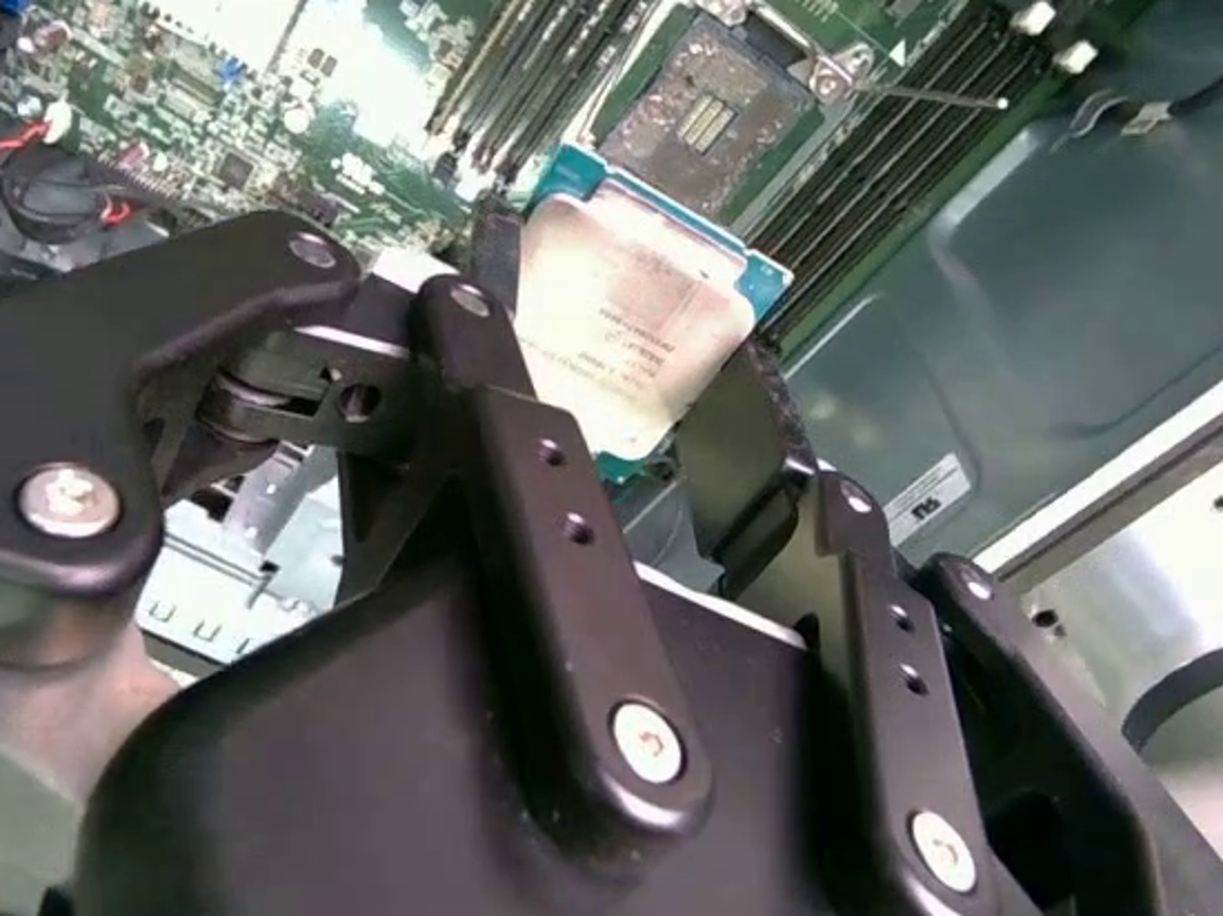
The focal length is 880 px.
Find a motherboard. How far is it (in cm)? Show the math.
Location: (352, 41)
Opposite edges: (3, 80), (1070, 80)
Apparent size = 1070 - 3 = 1067 px
True size ≈ 37.1 cm
Distance from the camera = focal length × true size / apparent size = 880 × 37.1 / 1067 = 30.6 cm
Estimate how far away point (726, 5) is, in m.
0.285
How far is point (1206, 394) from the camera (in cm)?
18.8
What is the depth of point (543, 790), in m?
0.063
